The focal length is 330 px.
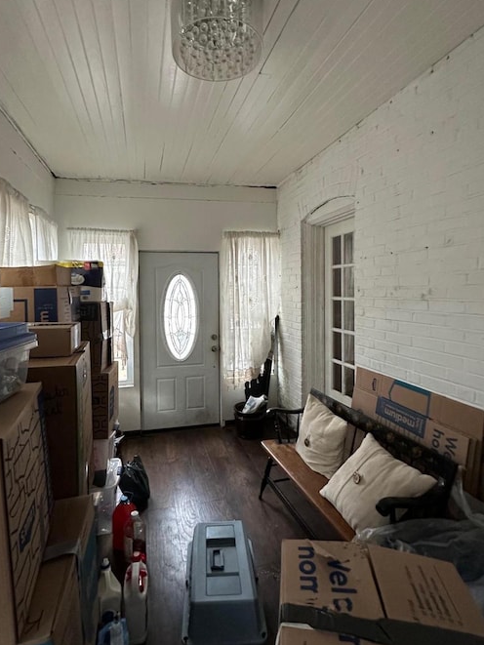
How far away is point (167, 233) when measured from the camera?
3.61 metres

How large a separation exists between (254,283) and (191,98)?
2.18 meters

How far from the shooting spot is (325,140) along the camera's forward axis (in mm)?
2662

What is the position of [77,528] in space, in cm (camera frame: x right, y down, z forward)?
(-53, 65, 108)

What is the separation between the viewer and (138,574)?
5.28ft

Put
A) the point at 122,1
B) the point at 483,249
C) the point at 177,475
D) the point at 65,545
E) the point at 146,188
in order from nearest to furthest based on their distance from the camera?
the point at 65,545 < the point at 122,1 < the point at 483,249 < the point at 177,475 < the point at 146,188

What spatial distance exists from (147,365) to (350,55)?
127 inches

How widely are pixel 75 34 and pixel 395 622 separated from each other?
7.68 feet

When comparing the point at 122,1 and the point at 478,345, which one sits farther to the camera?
the point at 478,345

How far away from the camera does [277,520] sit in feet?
7.89

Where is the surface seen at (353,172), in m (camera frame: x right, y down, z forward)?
(0.83, -1.14, 2.49)

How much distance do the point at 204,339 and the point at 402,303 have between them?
90.4 inches

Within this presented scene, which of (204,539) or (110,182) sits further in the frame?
(110,182)

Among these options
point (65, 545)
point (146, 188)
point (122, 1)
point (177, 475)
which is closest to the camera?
point (65, 545)

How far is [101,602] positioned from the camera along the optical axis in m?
1.44

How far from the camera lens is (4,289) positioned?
1.50 m

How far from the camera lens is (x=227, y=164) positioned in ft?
10.2

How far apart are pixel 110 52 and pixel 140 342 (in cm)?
270

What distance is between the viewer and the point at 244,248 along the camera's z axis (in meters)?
3.81

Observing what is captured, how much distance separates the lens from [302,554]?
1018 millimetres

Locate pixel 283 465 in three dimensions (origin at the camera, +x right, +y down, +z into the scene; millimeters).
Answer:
(272, 973, 2398)

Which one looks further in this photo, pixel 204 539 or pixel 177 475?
pixel 177 475

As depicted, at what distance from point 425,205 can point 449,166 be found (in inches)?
8.7
